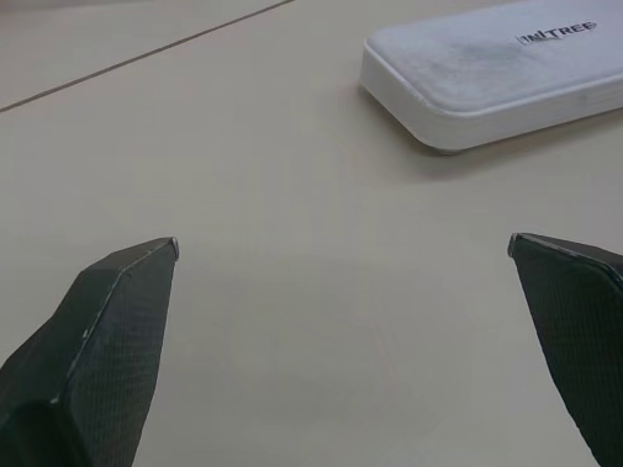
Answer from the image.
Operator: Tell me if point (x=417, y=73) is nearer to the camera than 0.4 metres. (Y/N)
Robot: Y
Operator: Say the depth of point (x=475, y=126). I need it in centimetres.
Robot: 21.4 centimetres
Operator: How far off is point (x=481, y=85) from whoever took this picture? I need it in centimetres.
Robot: 21.7 centimetres
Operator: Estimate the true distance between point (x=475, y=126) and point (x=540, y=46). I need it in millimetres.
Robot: 65 millimetres
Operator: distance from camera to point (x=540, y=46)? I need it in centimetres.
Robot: 23.8 centimetres
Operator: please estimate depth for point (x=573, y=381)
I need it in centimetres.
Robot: 8.3 centimetres
